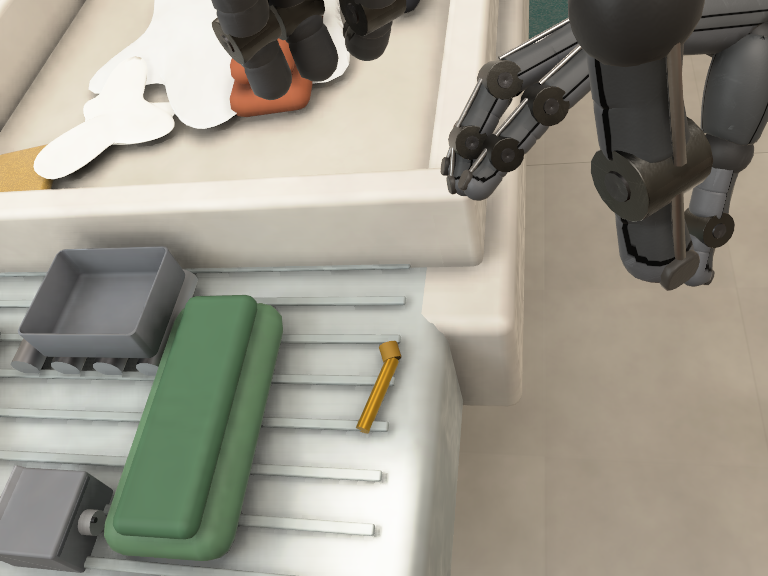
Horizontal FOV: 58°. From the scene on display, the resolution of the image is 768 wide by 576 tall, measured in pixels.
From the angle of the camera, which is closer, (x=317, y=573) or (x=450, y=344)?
(x=317, y=573)

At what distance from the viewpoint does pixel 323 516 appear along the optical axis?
0.702m

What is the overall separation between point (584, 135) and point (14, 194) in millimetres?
1614

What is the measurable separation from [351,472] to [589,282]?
3.908 ft

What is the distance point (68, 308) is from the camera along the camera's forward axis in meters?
0.889

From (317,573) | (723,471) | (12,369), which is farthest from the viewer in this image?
(723,471)

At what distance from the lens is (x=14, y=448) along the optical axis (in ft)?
2.725

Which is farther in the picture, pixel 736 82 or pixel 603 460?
pixel 603 460

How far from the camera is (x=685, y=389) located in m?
1.532

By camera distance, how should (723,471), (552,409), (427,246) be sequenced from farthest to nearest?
(552,409), (723,471), (427,246)

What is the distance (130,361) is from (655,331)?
48.38 inches

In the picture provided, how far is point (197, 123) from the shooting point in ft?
3.498

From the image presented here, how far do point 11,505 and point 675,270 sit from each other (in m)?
0.773

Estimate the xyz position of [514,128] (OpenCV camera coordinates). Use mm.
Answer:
(45, -55, 236)

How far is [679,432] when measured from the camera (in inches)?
58.21

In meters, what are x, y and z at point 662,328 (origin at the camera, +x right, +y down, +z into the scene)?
(0.662, 0.096, 1.630)

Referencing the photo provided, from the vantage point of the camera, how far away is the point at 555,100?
0.231m

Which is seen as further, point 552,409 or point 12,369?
point 552,409

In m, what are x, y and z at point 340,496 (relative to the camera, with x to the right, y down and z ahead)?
(-0.045, 0.216, 0.711)

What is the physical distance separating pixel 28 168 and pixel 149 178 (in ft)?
0.713

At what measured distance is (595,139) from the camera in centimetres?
203.4

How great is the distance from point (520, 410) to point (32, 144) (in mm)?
1134

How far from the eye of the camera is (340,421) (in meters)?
0.753
